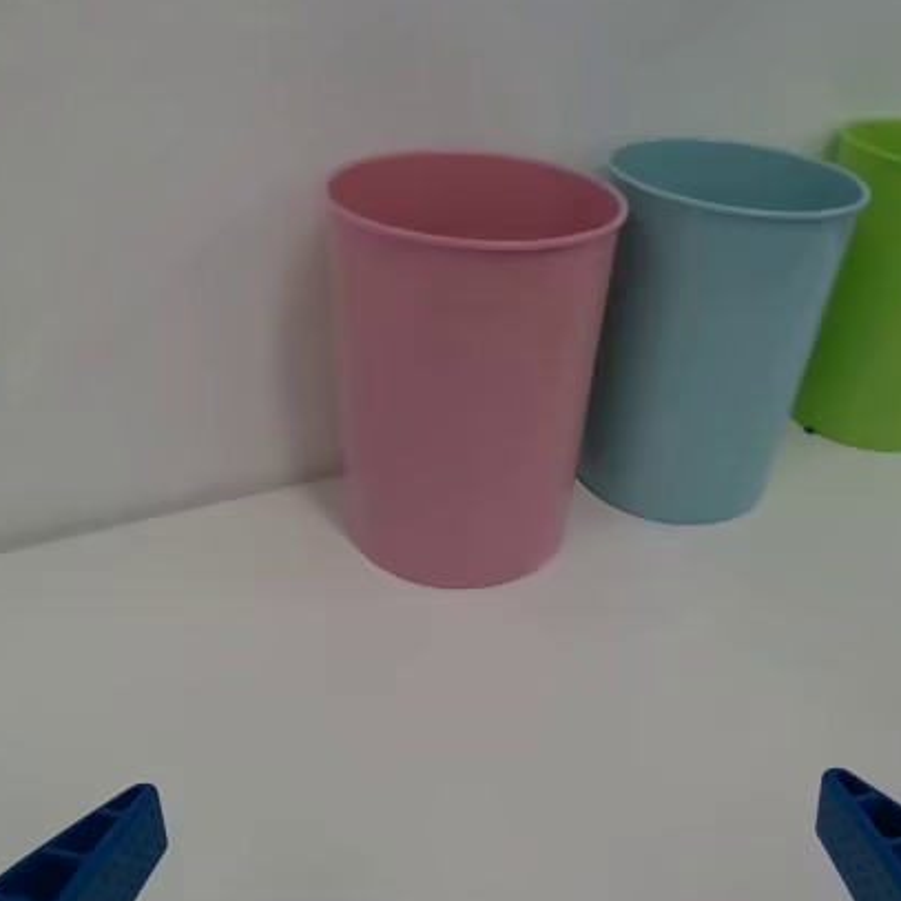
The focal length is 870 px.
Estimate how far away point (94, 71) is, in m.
0.437
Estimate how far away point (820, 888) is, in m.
0.402
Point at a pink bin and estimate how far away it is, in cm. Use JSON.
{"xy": [470, 324], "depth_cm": 43.9}
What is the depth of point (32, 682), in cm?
47.2
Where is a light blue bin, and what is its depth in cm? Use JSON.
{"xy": [718, 295], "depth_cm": 51.7}
